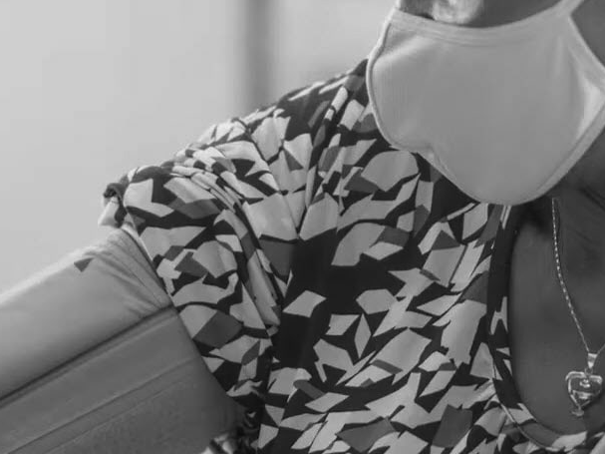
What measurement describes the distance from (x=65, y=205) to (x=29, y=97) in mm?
226

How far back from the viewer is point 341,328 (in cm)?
132

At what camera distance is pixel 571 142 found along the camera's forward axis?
1.21m

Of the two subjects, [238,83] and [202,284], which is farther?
[238,83]

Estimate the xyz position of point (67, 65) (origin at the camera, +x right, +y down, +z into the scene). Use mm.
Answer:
(-422, -290, 3084)

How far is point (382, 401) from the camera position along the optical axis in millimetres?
1272

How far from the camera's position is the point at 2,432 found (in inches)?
50.8

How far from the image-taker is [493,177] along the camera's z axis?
123 cm

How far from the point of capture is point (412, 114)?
1.23 metres

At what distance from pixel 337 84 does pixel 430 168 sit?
12cm

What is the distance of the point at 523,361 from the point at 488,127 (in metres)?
0.19

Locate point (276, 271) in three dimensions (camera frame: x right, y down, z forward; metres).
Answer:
(-0.02, 0.03, 1.35)

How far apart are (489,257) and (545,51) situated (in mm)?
193

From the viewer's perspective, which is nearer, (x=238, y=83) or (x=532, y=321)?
(x=532, y=321)

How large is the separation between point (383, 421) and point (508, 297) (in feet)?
0.46

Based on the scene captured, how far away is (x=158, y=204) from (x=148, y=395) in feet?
0.49

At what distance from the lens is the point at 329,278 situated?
1.33 metres

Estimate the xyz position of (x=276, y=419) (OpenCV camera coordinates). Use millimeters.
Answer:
(-20, 147, 1329)

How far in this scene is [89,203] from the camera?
9.62 ft

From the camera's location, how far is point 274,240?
1346mm
